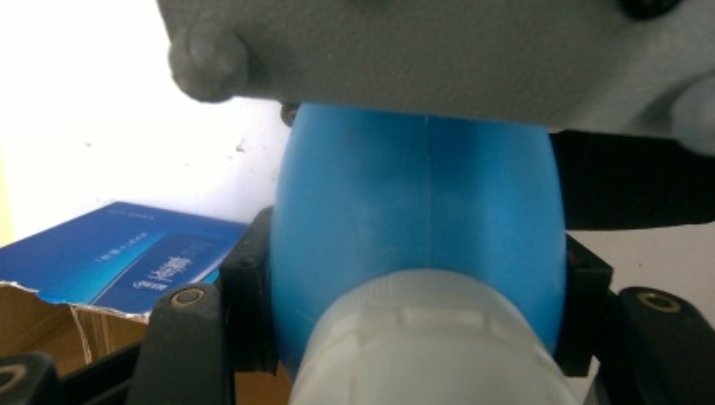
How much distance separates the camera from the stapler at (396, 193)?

not in this picture

By what amount is the spot at pixel (76, 144) deeper than the carton at (118, 260)?

0.09 m

Find a white cap. Give the pixel, then the depth in m.

(422, 355), 0.05 m

